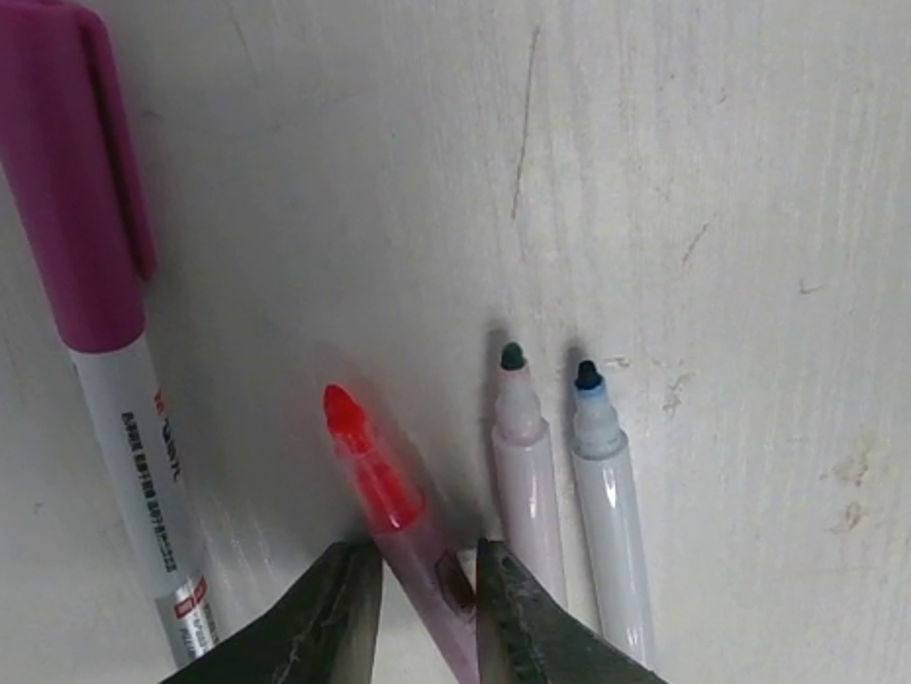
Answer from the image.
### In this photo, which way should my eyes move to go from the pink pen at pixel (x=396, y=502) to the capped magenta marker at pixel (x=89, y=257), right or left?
left

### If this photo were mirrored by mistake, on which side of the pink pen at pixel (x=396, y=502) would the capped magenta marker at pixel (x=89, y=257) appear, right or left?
right

